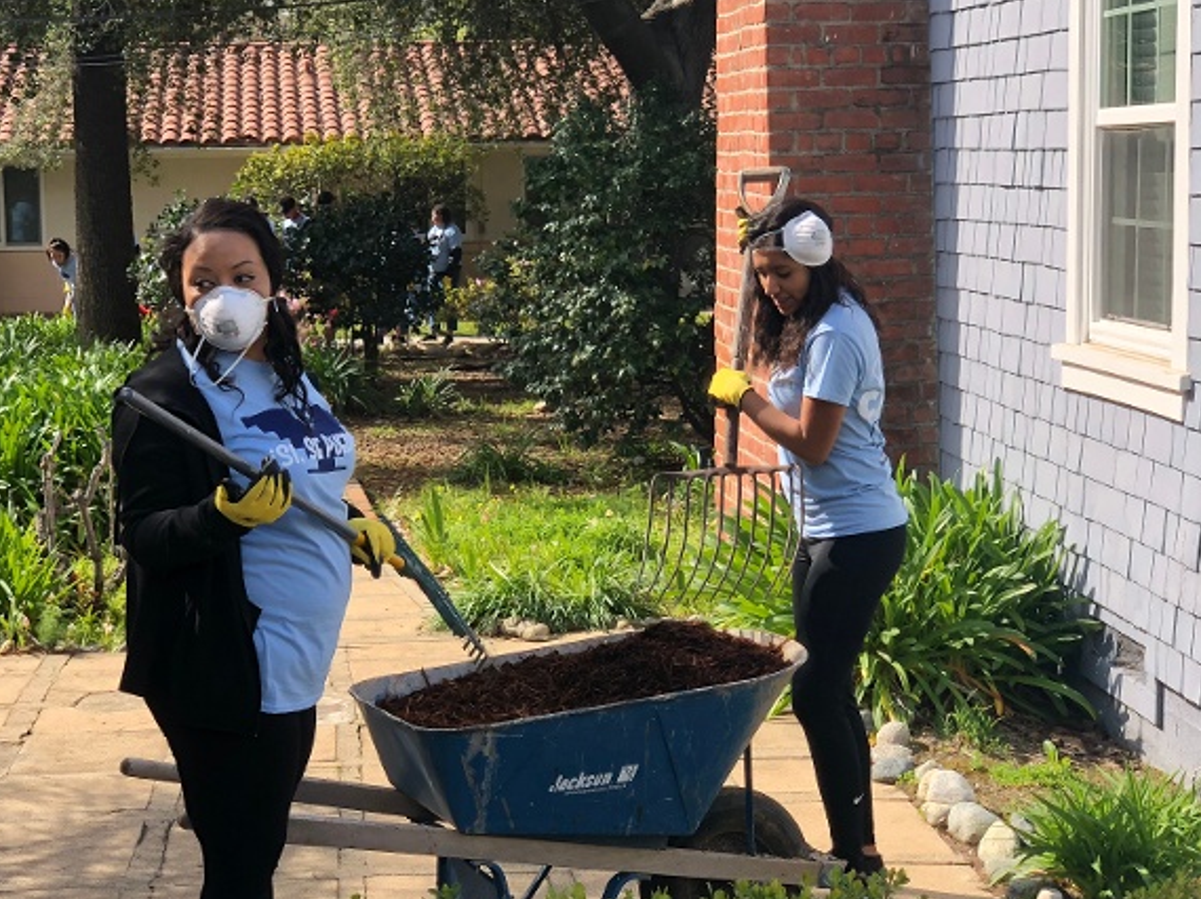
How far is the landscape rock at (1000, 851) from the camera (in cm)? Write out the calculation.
Opposite edges: (995, 820), (995, 882)
True span ≈ 18.2 cm
Apparent span = 882 - 820 = 62 px
Focal length ≈ 2190 px
Depth = focal length · true span / apparent span = 2190 · 18.2 / 62 = 642.9 cm
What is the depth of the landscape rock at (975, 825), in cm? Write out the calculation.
Opposite edges: (983, 806), (953, 838)
True span ≈ 13.7 cm
Apparent span = √((983 - 953)² + (838 - 806)²) = 44 px
Depth = focal length · true span / apparent span = 2190 · 13.7 / 44 = 681.9 cm
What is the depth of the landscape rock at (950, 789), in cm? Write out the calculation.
Opposite edges: (918, 790), (975, 793)
True span ≈ 18.0 cm
Apparent span = √((975 - 918)² + (793 - 790)²) = 57 px
Depth = focal length · true span / apparent span = 2190 · 18.0 / 57 = 691.6 cm
